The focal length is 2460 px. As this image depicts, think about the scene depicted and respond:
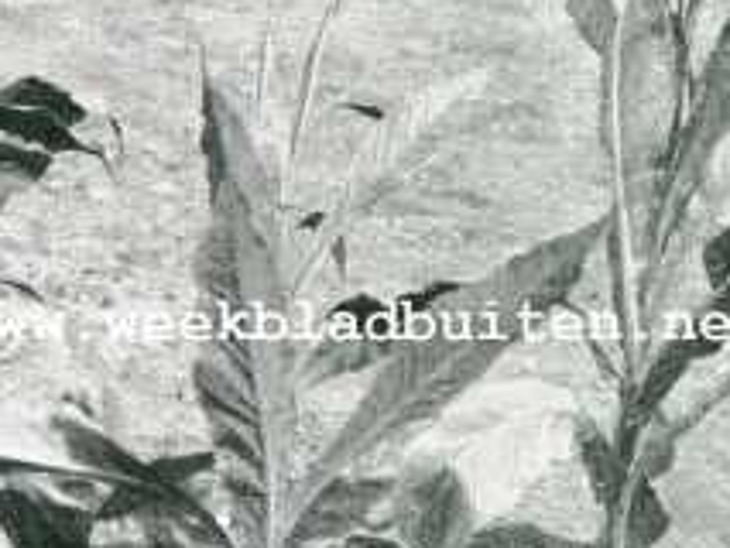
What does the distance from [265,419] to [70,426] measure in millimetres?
190

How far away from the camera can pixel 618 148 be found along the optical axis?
2.99 metres

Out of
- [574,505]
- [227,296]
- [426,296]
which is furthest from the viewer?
[574,505]

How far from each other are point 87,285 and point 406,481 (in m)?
1.52

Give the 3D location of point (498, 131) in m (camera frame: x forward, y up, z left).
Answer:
(5.09, 0.29, -0.28)

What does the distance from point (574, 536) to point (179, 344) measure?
849 millimetres

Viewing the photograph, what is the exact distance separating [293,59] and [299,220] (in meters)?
2.62

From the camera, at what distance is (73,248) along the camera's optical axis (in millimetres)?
4298

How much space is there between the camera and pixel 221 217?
221cm

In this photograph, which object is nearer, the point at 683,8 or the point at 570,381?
the point at 683,8

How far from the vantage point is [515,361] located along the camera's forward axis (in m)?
4.05

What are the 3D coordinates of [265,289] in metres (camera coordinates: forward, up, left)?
(2.20, -0.01, 0.09)

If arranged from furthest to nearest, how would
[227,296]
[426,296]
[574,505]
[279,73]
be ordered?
[279,73], [574,505], [426,296], [227,296]

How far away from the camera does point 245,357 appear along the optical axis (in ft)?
7.35

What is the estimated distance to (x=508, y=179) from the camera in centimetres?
484

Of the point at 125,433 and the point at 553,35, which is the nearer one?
the point at 125,433

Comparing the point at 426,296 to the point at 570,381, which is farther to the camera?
the point at 570,381

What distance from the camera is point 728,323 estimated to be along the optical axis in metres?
2.85

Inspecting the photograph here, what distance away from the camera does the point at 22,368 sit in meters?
3.86

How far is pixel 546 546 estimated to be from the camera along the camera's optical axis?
341 cm

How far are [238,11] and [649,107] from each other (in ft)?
8.52

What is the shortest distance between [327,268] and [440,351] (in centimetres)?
207

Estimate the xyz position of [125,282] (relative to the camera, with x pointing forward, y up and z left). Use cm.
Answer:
(418, -1, 41)
